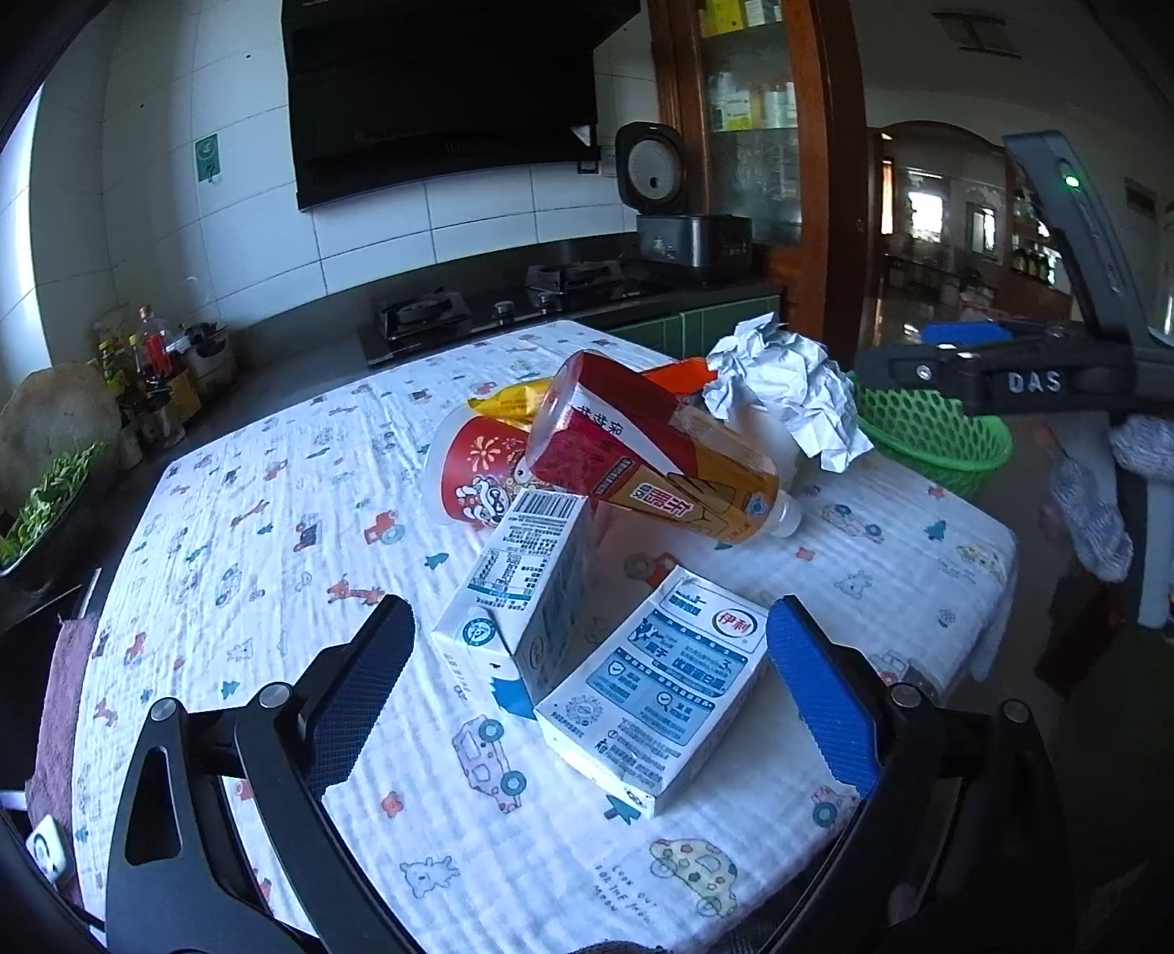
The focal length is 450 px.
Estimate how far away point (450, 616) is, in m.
0.185
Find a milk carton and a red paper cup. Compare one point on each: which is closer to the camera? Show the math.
Milk carton: at (650, 704), depth ≈ 17.0 cm
Red paper cup: at (475, 468), depth ≈ 28.2 cm
Compare the depths: 17.0 < 28.2
Closer: milk carton
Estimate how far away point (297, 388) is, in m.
0.734
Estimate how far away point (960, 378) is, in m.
0.108
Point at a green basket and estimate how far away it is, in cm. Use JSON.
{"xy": [919, 428], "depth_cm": 58.0}
